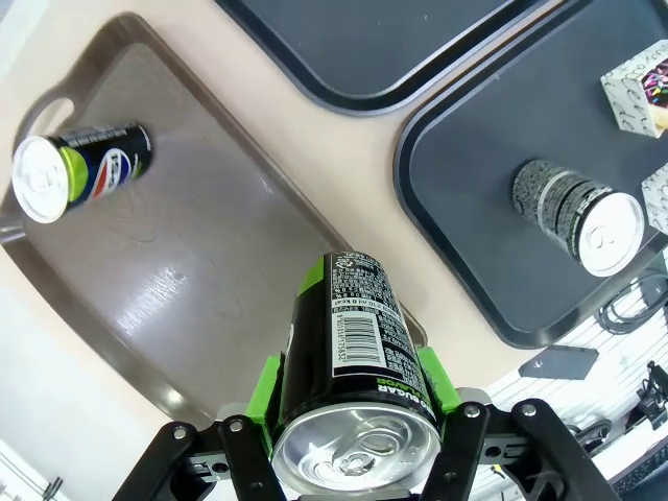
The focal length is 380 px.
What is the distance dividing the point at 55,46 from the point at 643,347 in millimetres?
979

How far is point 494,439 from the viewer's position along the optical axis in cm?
8.8

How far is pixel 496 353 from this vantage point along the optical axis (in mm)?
359

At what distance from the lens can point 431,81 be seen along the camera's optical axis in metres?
0.254

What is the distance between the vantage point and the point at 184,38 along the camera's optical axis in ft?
0.805

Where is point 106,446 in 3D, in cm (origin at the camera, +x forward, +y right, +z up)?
(46.5, -35.6, -29.9)

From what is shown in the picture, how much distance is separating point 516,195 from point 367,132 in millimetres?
128

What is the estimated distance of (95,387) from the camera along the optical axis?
405 mm

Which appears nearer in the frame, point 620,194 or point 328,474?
point 328,474

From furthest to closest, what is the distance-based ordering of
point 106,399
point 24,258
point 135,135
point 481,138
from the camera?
point 106,399
point 24,258
point 481,138
point 135,135

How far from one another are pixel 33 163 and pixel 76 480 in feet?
2.424

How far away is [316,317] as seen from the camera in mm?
131

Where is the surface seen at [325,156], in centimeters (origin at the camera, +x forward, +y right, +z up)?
(28.4, -0.7, 7.7)

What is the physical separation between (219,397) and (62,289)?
0.213 meters

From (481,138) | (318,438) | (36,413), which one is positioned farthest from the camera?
(36,413)

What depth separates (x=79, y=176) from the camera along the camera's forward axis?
183mm

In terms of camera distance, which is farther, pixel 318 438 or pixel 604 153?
pixel 604 153

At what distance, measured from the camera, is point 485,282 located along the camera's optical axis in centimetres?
32.3

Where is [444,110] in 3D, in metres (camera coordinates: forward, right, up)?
(0.263, 0.083, 0.110)

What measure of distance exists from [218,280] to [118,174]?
13.3cm

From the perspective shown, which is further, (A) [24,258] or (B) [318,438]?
(A) [24,258]

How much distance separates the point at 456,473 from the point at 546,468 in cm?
2.5

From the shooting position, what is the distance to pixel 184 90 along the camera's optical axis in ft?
0.852
